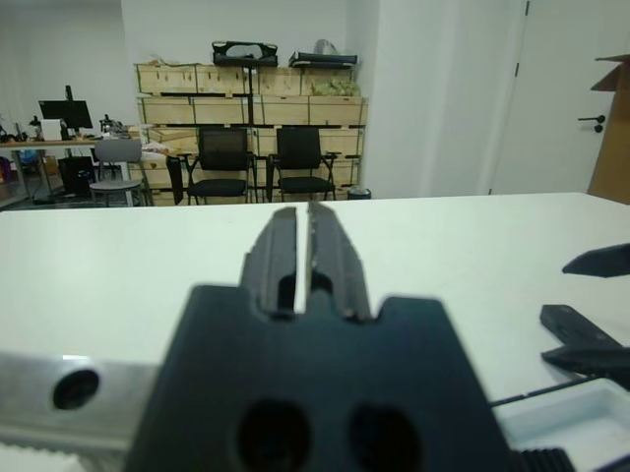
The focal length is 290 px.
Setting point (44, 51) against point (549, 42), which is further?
point (44, 51)

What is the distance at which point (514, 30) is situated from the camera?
7.149 ft

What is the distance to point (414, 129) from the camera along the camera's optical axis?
245.8 cm

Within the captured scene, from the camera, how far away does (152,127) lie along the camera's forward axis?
2527 mm

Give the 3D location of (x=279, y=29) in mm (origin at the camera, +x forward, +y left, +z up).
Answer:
(2807, 180, 2013)

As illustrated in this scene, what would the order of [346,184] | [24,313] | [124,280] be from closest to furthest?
[24,313] < [124,280] < [346,184]

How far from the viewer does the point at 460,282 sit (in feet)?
1.08

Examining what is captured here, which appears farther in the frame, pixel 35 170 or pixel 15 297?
pixel 35 170

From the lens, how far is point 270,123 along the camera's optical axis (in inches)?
102.73

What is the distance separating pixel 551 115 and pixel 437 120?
75.5cm

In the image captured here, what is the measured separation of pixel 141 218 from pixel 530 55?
9.400ft

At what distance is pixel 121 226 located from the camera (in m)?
0.50

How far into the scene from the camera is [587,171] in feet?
5.92

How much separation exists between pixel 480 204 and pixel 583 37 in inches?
83.37

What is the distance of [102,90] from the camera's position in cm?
352.9

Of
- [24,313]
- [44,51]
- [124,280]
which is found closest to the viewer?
[24,313]

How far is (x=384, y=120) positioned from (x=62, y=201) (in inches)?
134.48

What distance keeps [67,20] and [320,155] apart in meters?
3.45

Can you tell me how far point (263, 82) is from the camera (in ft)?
8.39

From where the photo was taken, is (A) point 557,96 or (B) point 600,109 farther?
(A) point 557,96

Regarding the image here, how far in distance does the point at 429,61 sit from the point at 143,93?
94.31 inches

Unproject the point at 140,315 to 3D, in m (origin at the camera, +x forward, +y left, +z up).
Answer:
(0.271, 0.147, -0.073)

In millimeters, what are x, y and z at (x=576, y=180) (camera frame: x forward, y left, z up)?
(1873, -1830, 375)
